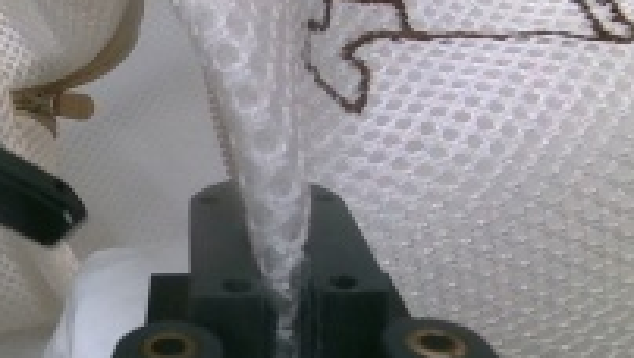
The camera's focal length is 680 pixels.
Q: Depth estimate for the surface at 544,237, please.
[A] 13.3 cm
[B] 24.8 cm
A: [A]
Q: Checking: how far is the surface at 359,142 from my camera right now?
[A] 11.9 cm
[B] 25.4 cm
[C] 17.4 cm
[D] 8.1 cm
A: [A]
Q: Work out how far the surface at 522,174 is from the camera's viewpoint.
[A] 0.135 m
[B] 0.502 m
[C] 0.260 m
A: [A]
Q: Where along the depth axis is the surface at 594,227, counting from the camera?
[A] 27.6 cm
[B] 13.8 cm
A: [B]
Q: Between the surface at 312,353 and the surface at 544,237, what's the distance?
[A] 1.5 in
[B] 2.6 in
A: [B]
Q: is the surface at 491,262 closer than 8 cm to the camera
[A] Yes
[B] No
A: [B]
